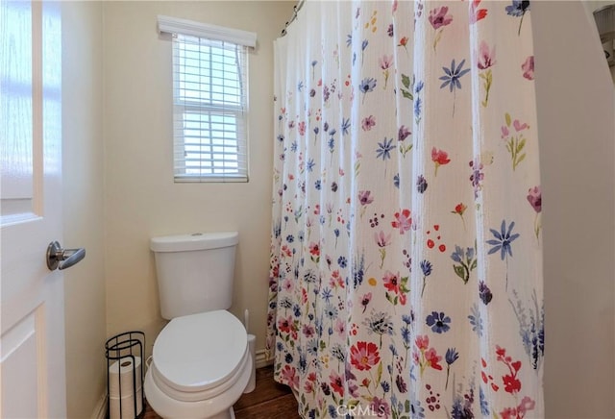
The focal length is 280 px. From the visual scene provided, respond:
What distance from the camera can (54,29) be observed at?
2.13ft

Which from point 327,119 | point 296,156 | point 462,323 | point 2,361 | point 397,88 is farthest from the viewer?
point 296,156

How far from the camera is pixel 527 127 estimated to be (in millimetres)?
515

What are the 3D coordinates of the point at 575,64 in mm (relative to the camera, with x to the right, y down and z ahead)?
(617, -333, 638)

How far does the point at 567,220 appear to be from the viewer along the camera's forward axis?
0.65 m

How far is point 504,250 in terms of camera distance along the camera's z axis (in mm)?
518

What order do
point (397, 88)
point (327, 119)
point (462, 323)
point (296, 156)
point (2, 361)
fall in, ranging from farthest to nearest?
point (296, 156) > point (327, 119) > point (397, 88) > point (462, 323) > point (2, 361)

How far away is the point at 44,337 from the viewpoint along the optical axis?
1.92ft

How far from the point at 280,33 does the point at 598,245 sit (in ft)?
5.82

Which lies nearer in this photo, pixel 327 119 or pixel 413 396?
pixel 413 396

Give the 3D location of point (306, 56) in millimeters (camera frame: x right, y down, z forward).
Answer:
(-7, -713, 1288)

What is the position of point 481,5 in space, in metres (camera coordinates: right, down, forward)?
(0.33, -0.38, 0.52)

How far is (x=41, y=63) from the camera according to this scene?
58 centimetres

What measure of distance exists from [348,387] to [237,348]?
1.55 feet

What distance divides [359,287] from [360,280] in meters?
0.02

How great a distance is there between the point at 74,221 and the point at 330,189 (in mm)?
968

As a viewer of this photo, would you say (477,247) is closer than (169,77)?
Yes

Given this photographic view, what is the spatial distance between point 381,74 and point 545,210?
544 millimetres

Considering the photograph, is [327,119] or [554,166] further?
[327,119]

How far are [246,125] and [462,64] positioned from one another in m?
1.27

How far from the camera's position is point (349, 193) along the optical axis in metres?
0.96

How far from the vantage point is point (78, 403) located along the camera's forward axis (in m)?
1.04

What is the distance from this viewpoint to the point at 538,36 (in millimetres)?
638
